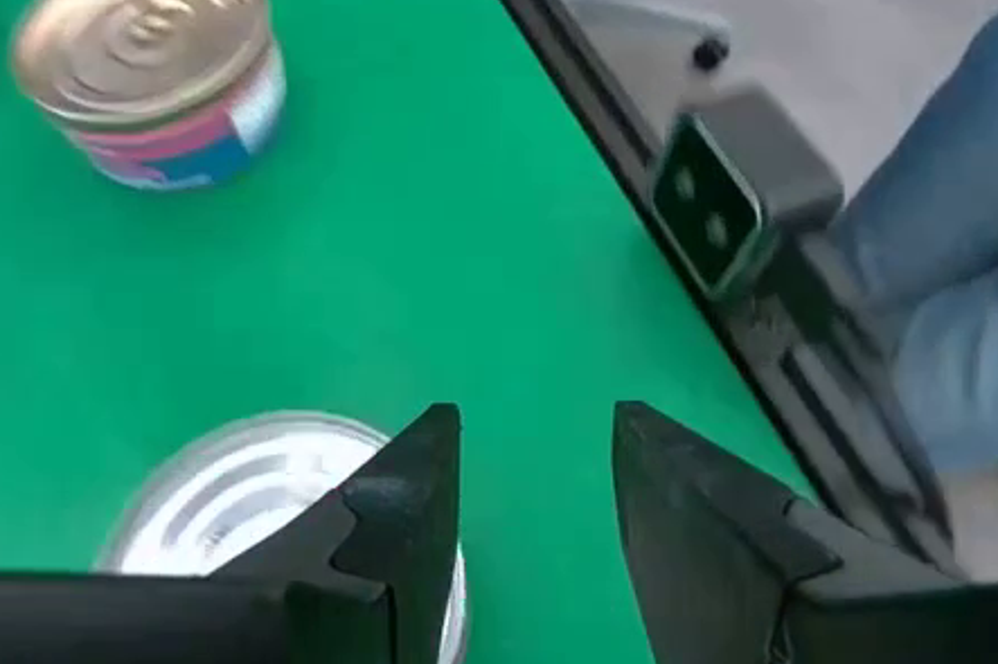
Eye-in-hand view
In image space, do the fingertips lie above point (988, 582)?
yes
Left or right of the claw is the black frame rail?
right
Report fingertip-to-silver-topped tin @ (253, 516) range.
91 millimeters
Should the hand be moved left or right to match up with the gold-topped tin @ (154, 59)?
left
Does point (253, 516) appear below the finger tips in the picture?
yes
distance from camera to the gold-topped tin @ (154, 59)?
236 millimeters
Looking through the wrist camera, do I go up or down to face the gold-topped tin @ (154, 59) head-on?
up
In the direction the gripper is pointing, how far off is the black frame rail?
176 millimeters
